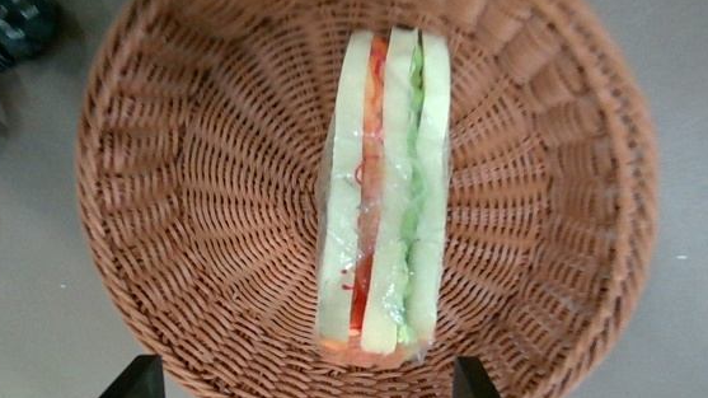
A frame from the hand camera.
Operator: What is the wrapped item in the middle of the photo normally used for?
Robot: Eating as a meal or snack
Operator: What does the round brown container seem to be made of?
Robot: Woven wicker or rattan
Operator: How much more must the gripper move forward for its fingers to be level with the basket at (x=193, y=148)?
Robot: 144 mm
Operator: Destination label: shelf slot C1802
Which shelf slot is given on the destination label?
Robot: The destination label gives shelf slot C1802.
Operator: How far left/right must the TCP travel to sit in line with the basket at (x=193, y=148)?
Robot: 80 mm left
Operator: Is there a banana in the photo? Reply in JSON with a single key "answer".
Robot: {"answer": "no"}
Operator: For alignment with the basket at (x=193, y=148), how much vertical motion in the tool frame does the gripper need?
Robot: 64 mm up
